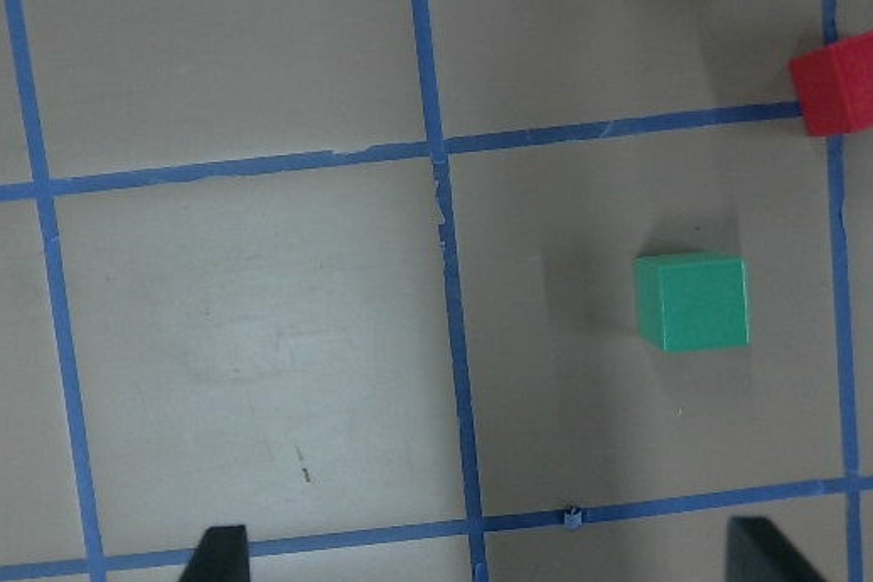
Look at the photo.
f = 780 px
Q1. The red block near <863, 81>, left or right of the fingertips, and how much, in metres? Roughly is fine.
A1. About 0.23 metres right.

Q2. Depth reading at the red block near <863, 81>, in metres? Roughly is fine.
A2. Estimated at 0.42 metres.

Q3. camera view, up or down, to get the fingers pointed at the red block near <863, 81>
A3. Up, as the camera sees it.

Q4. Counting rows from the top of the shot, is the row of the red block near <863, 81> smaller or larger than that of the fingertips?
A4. The row number is smaller for the red block near <863, 81>.

